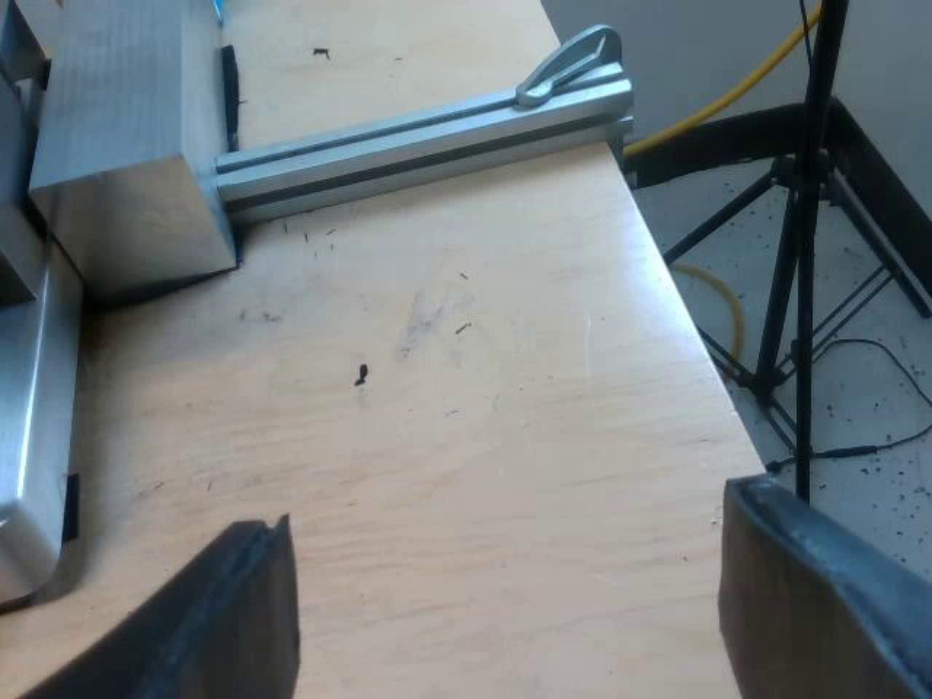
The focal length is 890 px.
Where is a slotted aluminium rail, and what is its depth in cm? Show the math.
Pixel: (423, 146)
Endpoints: (232, 214), (627, 77)
Size in the image = √((627 − 232)² + (214 − 77)²) = 418 px
Physical size ≈ 23.9 cm
Depth = focal length × physical size ÷ size in the image = 890 × 23.9 ÷ 418 = 50.9 cm
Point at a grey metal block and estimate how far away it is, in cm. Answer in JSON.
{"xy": [117, 131], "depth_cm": 45.0}
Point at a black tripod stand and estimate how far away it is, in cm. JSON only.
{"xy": [794, 248], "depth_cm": 102.2}
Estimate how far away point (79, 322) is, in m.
0.45
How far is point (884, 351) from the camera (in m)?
1.34
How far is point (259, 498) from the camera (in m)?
0.40
